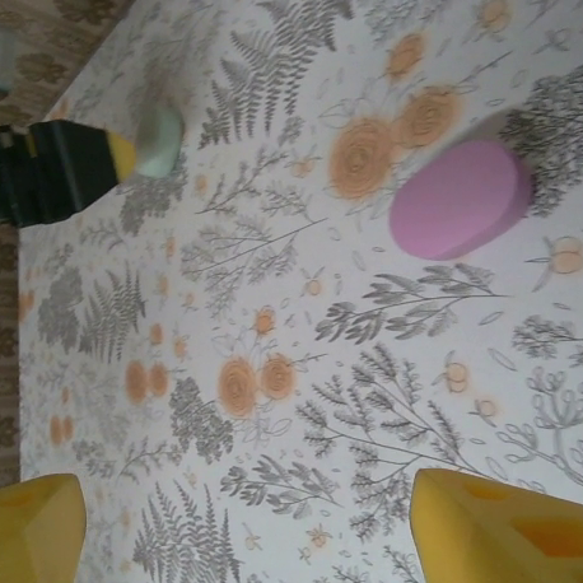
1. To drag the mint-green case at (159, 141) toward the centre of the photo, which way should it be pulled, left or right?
Right
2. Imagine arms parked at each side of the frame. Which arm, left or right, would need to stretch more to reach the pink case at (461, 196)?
Left
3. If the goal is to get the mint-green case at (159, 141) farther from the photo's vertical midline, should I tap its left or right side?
Right
